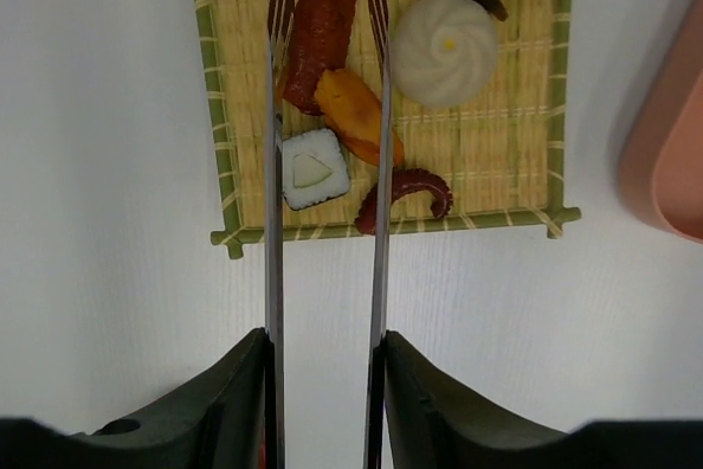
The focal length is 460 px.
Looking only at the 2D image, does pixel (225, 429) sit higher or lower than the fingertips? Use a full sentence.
In the 2D image, pixel (225, 429) appears lower than the fingertips.
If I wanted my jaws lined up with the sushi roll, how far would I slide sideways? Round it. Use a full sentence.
With respect to the gripper tips, the lateral displacement of the sushi roll is 0.01 m to the left.
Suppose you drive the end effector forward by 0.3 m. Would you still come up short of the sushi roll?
No
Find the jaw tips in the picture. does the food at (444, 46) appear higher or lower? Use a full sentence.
The food at (444, 46) is higher in the picture.
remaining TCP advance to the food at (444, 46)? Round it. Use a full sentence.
Along the tool axis, the food at (444, 46) sits beyond the tool tip by 0.16 m.
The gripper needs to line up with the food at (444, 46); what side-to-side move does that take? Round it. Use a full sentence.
Taken left-right from the claw, the food at (444, 46) is located 0.06 m to the right.
